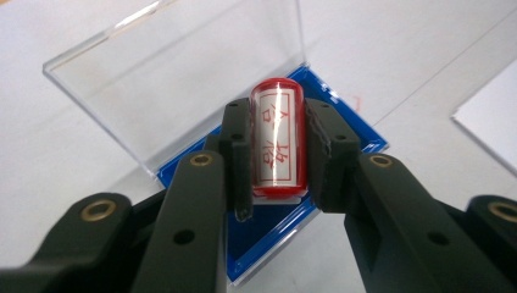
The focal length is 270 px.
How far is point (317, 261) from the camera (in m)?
0.167
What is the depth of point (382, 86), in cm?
21.2
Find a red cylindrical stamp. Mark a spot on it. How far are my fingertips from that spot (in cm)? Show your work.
Where the fingertips would meet: at (270, 135), depth ≈ 10.8 cm
Red cylindrical stamp: at (277, 103), depth ≈ 10.5 cm
Ahead = object depth - fingertip depth = 10.5 - 10.8 = -0.3 cm
Right of the fingertips ≈ 0.3 cm
Down from the fingertips ≈ -1.2 cm
Straight-line distance = sqrt(ahead^2 + right^2 + down^2) = sqrt((-0.3)^2 + 0.3^2 + (-1.2)^2) = 1.3 cm
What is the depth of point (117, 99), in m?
0.208
